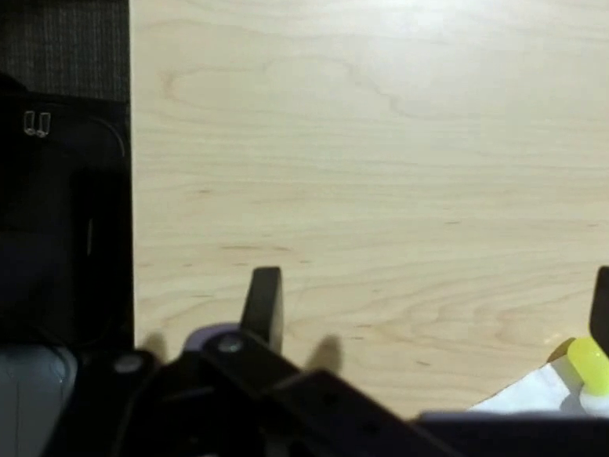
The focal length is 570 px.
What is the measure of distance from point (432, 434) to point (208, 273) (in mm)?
237

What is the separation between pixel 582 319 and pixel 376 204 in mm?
146

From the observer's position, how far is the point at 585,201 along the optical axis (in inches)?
12.88

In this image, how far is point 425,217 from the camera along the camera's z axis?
0.32 metres

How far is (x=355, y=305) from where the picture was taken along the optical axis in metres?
0.32

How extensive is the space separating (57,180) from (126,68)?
0.32 metres

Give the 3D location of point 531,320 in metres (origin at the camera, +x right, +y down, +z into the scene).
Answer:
(0.134, 0.054, 0.334)

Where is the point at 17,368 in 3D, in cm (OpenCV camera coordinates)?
(-42.2, 20.7, 87.1)

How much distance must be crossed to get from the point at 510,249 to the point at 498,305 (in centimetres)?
3.4

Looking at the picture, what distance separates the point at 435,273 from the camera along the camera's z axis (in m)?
0.33

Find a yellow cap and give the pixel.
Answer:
(596, 364)

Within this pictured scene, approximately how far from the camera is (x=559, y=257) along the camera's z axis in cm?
33.1

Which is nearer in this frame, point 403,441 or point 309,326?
point 403,441

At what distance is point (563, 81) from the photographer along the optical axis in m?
0.32

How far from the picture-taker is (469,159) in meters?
0.32

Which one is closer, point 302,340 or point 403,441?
point 403,441

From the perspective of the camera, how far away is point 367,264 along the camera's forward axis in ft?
1.05

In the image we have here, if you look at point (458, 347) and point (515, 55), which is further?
point (458, 347)
